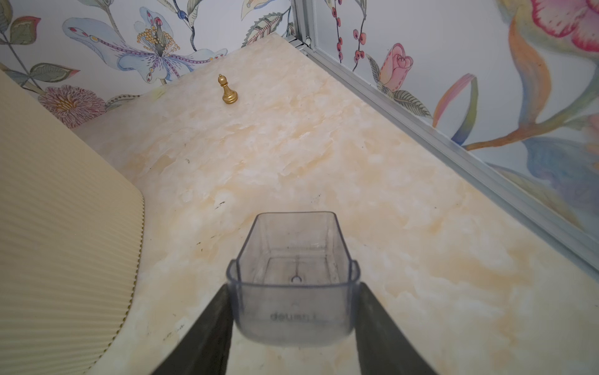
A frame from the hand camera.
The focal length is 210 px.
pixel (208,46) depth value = 42 centimetres.
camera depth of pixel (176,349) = 6 centimetres.
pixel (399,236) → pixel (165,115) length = 40 centimetres.
